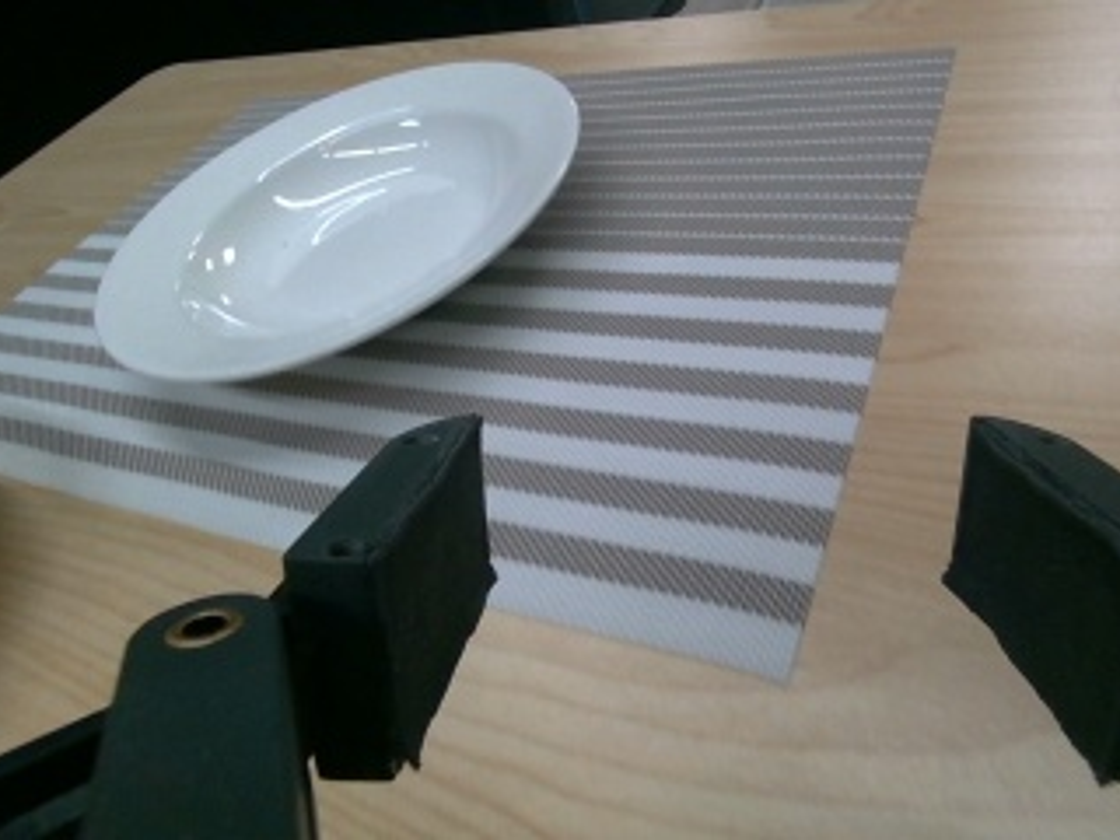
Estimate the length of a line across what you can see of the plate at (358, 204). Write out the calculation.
Real size ≈ 20.6 cm
Edge pixels: (103, 338), (576, 101)
Apparent size = √((576 − 103)² + (338 − 101)²) = 529 px
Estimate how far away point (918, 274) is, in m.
0.254
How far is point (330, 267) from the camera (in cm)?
33.7
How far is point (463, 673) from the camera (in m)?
0.199
